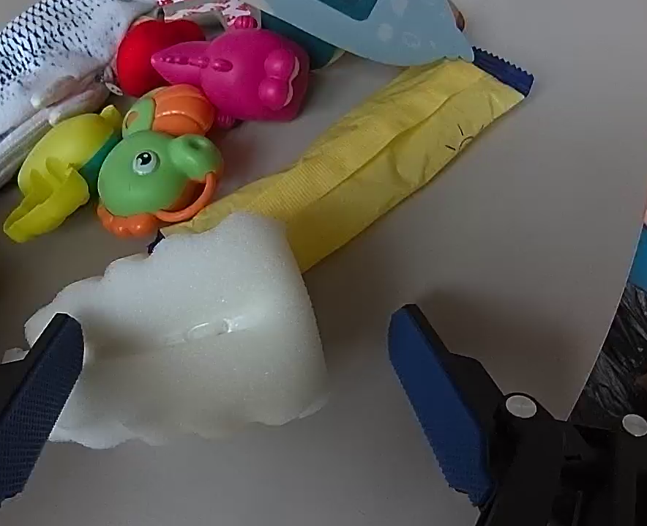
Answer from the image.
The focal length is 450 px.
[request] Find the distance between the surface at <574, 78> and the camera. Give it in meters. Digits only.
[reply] 0.162
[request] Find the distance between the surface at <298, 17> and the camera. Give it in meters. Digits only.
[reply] 0.138
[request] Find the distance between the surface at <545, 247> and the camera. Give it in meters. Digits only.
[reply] 0.133
